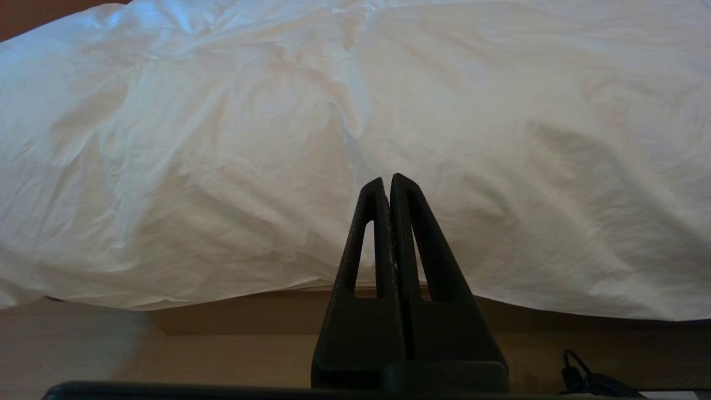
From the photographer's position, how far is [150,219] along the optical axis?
1.444 feet

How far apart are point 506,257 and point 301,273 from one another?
260 millimetres

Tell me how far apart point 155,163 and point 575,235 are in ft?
1.574

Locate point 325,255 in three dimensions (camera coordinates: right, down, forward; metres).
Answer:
(-0.037, 0.060, 0.445)

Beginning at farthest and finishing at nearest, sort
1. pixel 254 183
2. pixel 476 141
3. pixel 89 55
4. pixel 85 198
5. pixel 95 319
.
1. pixel 95 319
2. pixel 89 55
3. pixel 85 198
4. pixel 254 183
5. pixel 476 141

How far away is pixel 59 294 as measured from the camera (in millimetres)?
511

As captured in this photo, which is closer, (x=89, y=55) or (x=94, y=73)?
(x=94, y=73)

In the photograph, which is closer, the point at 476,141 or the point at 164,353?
the point at 476,141

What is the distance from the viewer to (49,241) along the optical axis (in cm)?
45.9

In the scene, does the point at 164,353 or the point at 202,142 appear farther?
the point at 164,353

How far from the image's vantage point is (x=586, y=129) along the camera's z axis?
0.371 meters

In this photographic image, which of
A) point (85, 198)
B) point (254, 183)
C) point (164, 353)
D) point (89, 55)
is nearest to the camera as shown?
point (254, 183)

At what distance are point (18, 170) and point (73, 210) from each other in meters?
0.084

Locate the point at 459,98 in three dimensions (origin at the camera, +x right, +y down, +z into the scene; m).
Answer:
(0.115, -0.119, 0.403)

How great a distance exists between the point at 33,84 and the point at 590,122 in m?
0.702

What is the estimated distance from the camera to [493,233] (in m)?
0.400

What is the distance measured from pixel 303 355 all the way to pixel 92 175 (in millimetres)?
565

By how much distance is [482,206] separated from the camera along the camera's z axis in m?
0.385

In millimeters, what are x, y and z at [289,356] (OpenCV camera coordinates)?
(-148, 339, 825)

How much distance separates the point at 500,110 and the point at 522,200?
0.097 m

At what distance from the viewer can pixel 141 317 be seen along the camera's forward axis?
93.3 cm

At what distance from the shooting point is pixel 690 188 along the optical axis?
36.5cm

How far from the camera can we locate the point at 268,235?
17.24 inches
